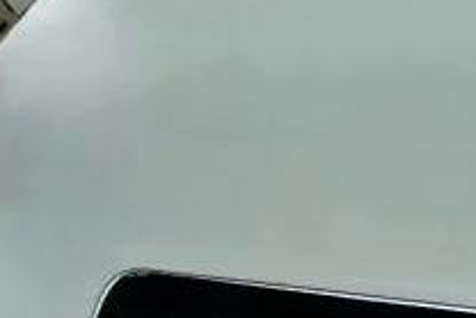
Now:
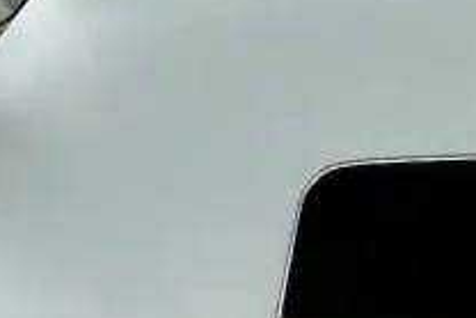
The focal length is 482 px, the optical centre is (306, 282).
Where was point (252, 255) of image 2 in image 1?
out of view
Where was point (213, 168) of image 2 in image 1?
[73, 241]
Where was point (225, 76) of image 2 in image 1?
[104, 152]
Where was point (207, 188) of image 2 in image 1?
[64, 258]
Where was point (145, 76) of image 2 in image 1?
[58, 138]
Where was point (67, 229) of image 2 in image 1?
out of view
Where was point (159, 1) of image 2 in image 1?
[93, 57]
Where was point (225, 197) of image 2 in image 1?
[73, 270]
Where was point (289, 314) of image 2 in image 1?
out of view
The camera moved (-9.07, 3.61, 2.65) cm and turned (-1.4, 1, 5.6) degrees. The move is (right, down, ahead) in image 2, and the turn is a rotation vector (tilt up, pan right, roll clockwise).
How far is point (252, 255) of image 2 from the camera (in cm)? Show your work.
In image 1: out of view, so can't triangulate
Depth ≈ 18.3 cm
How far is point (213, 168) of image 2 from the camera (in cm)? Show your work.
In image 1: (73, 241)
Lens distortion: too large to triangulate
Depth ≈ 21.0 cm
